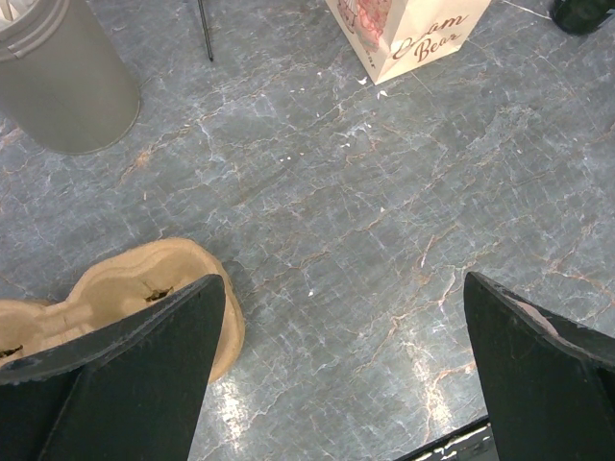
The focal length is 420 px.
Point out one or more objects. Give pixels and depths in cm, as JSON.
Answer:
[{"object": "brown pulp cup carrier", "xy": [108, 299], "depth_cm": 31.1}, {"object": "brown paper bag", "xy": [409, 28], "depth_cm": 36.2}]

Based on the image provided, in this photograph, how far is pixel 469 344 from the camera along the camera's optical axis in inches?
14.82

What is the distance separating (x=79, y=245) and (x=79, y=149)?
0.09 metres

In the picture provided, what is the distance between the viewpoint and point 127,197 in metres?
0.39

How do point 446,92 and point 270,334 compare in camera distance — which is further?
point 446,92

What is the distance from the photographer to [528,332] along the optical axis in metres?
0.09

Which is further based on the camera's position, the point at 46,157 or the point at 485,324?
the point at 46,157

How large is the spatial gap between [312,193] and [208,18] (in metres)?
0.22

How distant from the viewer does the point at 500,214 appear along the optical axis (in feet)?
1.34

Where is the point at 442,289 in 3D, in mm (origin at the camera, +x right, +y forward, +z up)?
(130, 387, -57)

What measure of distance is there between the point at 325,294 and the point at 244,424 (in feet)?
0.42

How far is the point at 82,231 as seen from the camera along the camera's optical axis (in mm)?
383

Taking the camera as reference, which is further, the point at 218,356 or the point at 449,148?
the point at 449,148

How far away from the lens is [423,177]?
1.355ft

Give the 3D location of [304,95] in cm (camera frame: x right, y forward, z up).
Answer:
(-0.2, 42.6, 13.8)

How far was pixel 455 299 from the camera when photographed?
0.39 meters

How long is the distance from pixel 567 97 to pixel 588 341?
471mm

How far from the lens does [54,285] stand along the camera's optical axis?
37.1 centimetres
